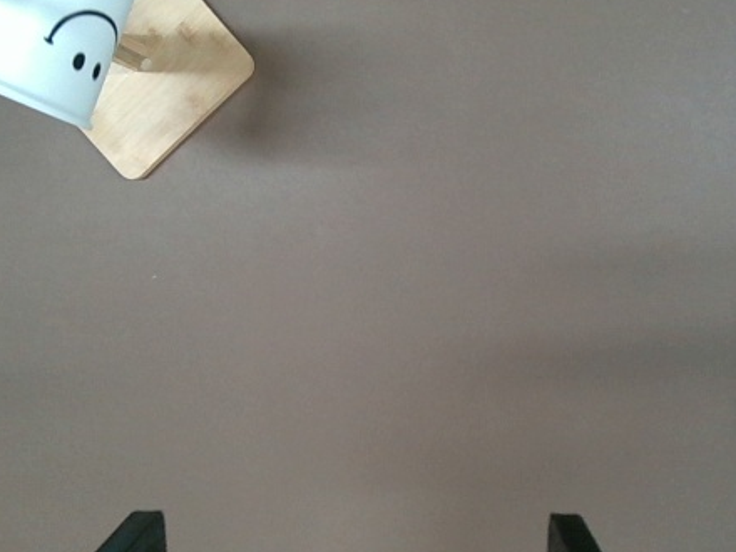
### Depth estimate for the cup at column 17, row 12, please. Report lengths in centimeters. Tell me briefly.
Its depth is about 31.7 cm.

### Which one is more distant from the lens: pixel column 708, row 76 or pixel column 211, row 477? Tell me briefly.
Pixel column 211, row 477 lies farther out.

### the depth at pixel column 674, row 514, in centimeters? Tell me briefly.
Approximately 60.8 cm.

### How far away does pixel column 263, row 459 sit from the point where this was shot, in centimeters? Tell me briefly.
Estimated at 64.0 cm.

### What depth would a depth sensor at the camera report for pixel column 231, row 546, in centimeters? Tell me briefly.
Depth: 65.4 cm.

